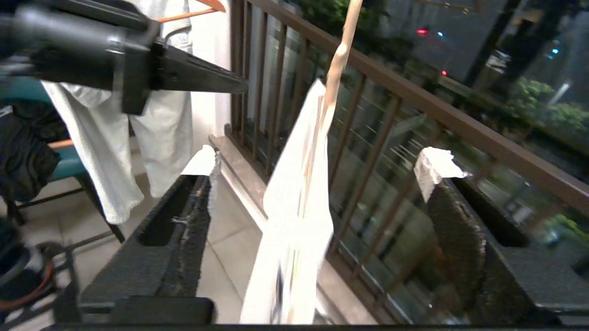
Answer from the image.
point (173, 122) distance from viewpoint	102.4 centimetres
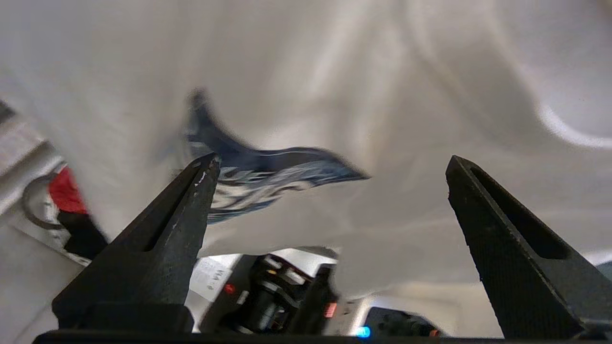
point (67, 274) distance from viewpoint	80.5 centimetres
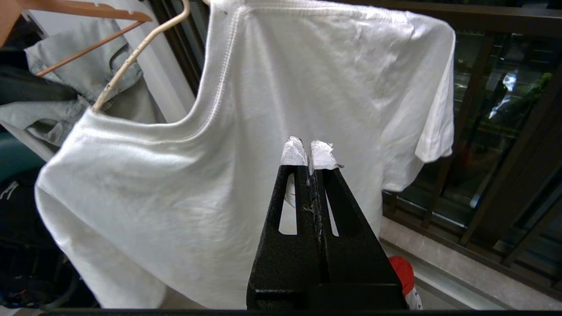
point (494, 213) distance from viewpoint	81.3 centimetres
